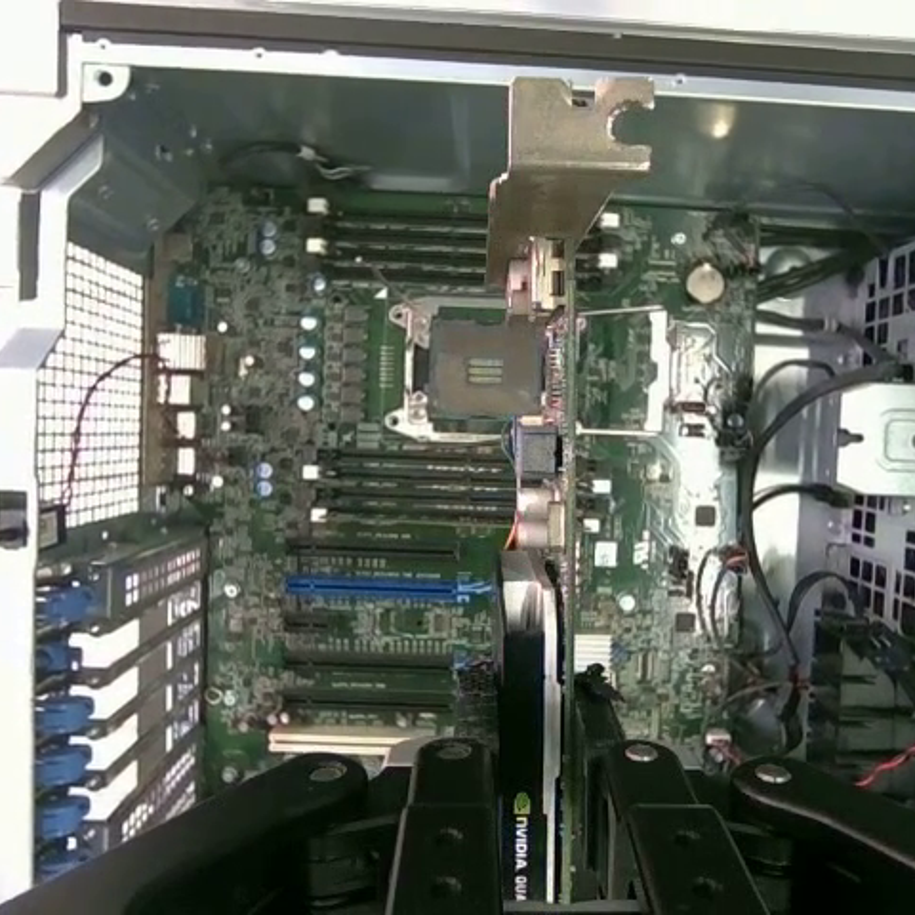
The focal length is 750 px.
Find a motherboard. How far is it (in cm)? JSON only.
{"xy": [355, 405], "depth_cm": 39.3}
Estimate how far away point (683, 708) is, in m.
0.408
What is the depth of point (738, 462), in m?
0.402
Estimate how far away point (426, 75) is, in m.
0.243
